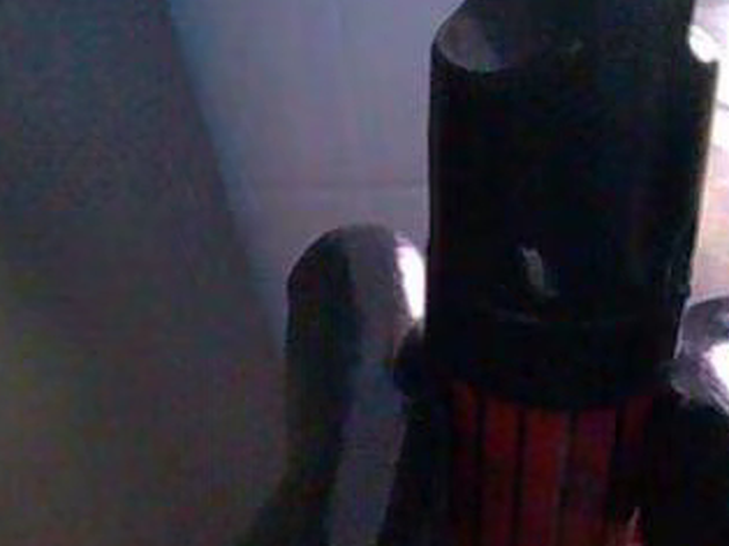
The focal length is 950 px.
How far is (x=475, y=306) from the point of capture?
0.250ft

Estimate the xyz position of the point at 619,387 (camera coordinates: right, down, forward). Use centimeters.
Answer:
(2.1, 1.0, 7.7)

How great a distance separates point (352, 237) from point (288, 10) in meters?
0.640

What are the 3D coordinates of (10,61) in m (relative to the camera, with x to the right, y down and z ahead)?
(-0.171, -0.103, 0.490)

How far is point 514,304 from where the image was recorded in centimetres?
7.4

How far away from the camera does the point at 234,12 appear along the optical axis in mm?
729

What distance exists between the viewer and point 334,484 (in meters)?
0.071

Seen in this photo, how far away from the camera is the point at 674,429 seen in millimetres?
78

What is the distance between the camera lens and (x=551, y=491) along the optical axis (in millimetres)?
84

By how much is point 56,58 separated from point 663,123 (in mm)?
512

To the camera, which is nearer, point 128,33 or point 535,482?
point 535,482

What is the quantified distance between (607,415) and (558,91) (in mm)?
29

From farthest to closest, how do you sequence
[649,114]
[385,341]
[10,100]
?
[10,100] → [385,341] → [649,114]

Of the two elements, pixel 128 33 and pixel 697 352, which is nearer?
pixel 697 352

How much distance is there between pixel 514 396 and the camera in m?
0.079

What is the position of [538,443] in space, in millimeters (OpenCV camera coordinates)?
(15, 15, 81)

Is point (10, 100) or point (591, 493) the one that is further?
point (10, 100)

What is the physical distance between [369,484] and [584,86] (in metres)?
0.033

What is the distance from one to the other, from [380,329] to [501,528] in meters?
0.022

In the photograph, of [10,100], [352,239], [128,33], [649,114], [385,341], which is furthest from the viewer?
[128,33]

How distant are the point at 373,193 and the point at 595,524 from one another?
70.2 centimetres

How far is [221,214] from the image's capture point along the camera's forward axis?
719mm

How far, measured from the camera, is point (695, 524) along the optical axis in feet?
0.230
